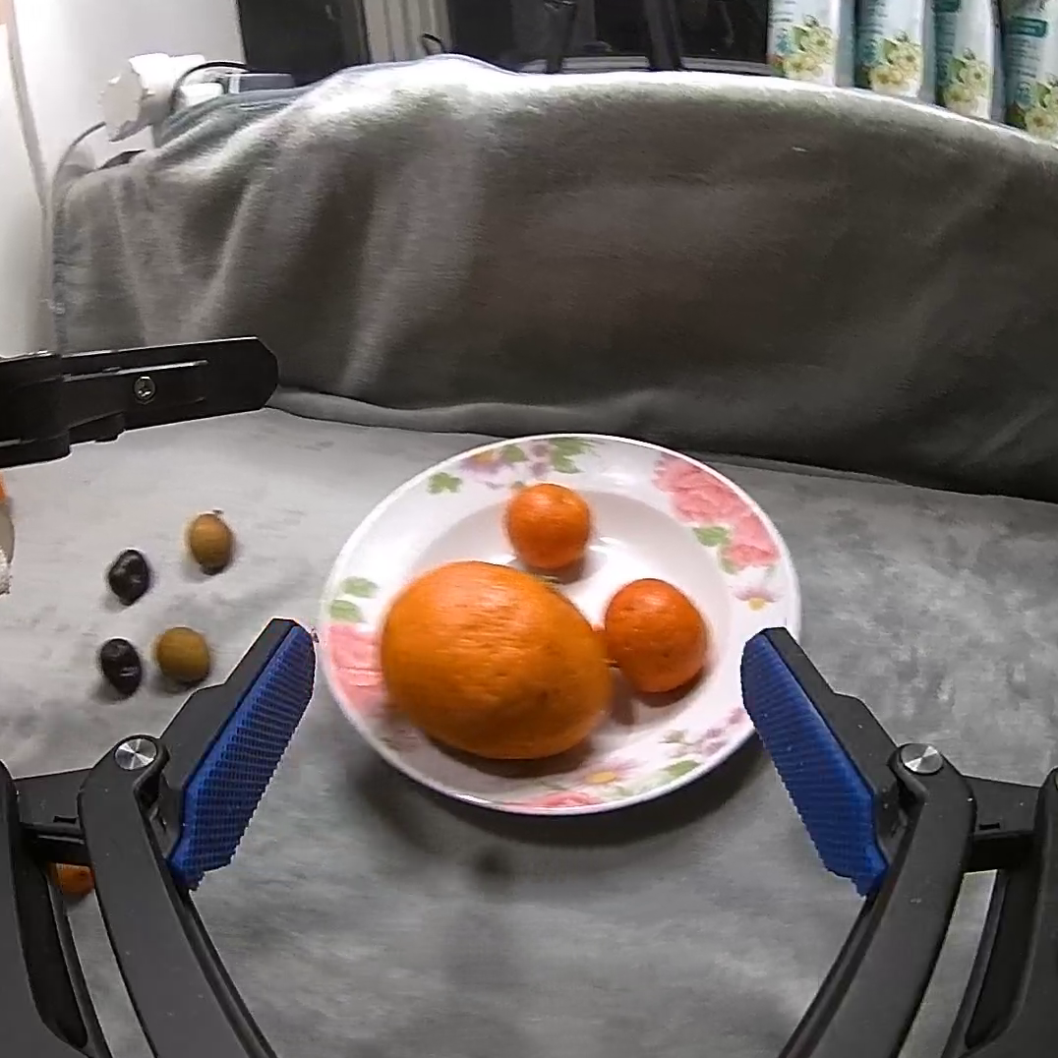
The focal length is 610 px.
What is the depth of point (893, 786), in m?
0.064
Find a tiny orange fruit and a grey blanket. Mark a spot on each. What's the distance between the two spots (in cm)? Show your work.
Tiny orange fruit: pixel (544, 518), depth: about 24.6 cm
Grey blanket: pixel (696, 262), depth: about 26.4 cm
Offset across the image: about 13.7 cm
Depth offset = 26.4 - 24.6 = 1.8 cm
Straight-line distance = sqrt(offset across the image^2 + depth offset^2) = sqrt(13.7^2 + 1.8^2) = 13.8 cm
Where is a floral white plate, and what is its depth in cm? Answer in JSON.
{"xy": [669, 518], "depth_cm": 25.9}
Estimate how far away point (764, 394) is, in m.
0.296
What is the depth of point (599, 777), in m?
0.166
